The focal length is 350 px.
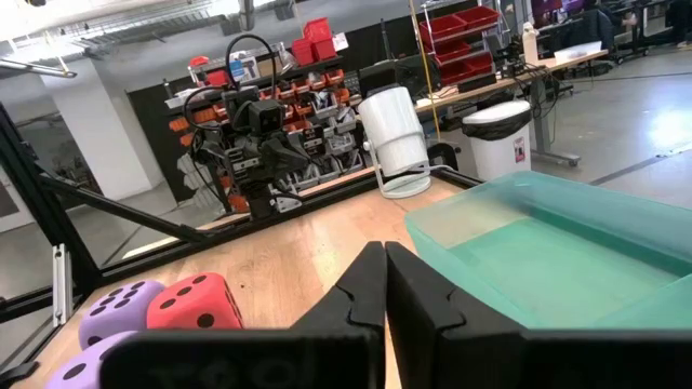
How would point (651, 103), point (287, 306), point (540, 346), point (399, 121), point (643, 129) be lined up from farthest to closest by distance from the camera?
point (651, 103) → point (643, 129) → point (399, 121) → point (287, 306) → point (540, 346)

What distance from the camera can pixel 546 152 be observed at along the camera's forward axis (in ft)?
10.175

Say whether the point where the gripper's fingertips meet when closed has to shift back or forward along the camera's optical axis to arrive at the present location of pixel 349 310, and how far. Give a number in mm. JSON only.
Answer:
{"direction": "back", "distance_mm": 42}

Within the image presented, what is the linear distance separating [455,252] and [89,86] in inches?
225.84

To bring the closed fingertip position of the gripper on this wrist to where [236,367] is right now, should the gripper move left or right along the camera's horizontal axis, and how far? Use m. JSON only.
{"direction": "left", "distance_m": 0.023}

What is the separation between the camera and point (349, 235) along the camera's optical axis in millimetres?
634

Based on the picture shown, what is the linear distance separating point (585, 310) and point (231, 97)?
23.22 inches

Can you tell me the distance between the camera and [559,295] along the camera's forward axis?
367 millimetres

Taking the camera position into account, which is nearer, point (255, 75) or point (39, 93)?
point (255, 75)

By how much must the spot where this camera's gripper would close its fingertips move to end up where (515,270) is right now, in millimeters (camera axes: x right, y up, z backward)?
(184, -61, -310)

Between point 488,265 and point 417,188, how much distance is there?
11.94 inches

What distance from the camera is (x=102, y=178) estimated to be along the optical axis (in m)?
4.965

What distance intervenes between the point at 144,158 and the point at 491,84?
4.608 metres

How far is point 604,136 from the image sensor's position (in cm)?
319.7

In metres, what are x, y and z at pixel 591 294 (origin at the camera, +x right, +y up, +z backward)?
(0.241, -0.091, -0.354)

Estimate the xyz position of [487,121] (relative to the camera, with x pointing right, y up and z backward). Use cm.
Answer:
(96.3, 55.8, -249.2)

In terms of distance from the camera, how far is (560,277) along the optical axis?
15.34 inches

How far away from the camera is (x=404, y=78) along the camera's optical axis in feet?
9.497

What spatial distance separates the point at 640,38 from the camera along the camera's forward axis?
4.878 meters

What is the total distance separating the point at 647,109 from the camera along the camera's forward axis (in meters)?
3.499

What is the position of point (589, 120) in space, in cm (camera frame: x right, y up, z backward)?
(249.7, 84.5, -370.0)

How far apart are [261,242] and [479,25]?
12.256 feet

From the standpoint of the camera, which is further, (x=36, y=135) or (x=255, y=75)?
(x=36, y=135)

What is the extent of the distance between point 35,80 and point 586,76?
7.342 metres

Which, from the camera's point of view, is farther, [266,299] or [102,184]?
[102,184]

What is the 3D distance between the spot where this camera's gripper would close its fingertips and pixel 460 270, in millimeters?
245

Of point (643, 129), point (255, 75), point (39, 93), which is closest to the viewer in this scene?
point (255, 75)
